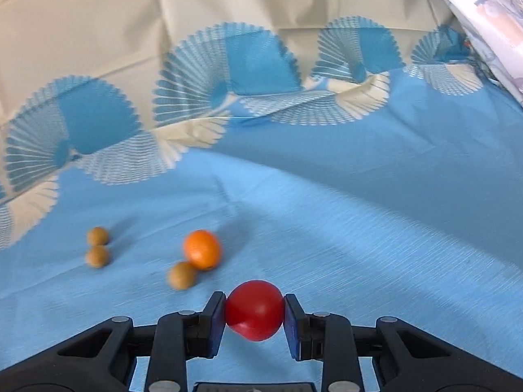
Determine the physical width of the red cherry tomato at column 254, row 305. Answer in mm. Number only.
26
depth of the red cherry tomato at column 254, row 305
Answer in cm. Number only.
12.5
